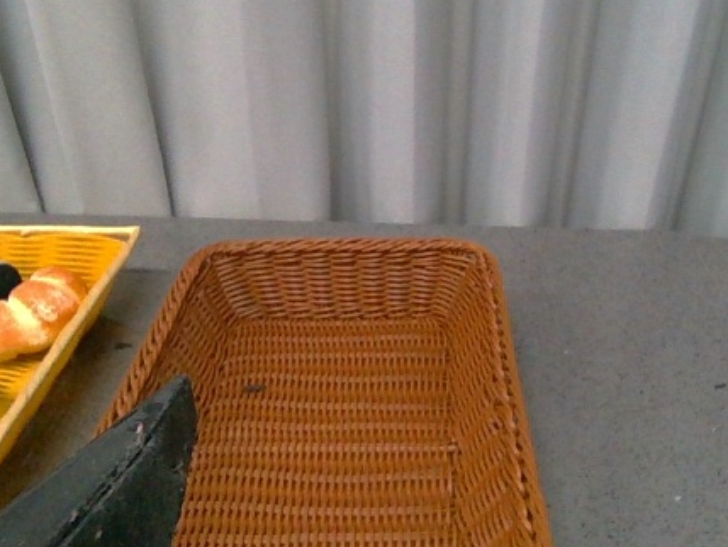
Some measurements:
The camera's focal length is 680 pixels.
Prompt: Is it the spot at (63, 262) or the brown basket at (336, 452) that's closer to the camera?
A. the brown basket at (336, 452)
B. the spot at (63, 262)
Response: A

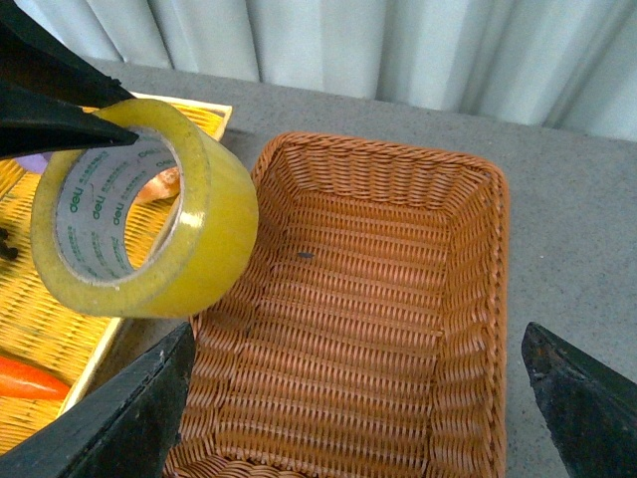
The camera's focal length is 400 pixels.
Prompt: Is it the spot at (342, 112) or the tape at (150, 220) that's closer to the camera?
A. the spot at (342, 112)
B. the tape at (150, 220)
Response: B

